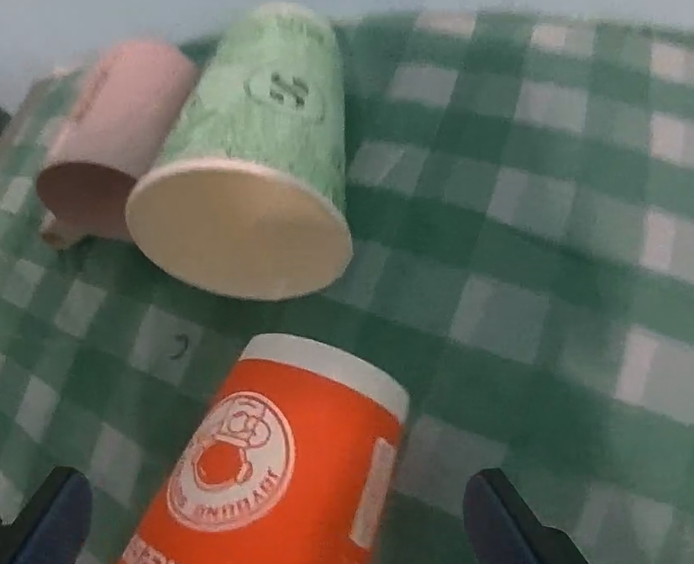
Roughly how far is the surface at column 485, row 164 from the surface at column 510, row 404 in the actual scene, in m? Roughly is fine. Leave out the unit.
0.11
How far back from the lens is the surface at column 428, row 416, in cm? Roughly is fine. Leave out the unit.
19
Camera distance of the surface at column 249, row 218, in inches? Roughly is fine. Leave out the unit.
7
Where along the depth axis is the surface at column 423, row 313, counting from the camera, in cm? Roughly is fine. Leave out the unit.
21
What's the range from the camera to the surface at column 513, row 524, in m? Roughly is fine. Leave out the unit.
0.09
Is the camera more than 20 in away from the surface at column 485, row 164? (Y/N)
N.
